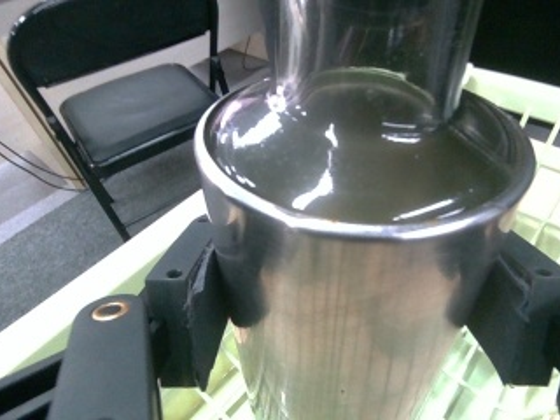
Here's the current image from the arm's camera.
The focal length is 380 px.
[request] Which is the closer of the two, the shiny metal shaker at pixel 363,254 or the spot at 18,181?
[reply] The shiny metal shaker at pixel 363,254
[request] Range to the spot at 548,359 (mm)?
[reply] Roughly 69mm
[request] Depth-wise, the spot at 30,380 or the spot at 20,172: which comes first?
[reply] The spot at 30,380
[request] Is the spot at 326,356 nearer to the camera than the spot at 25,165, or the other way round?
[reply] The spot at 326,356
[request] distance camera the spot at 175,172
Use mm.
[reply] Roughly 1567mm
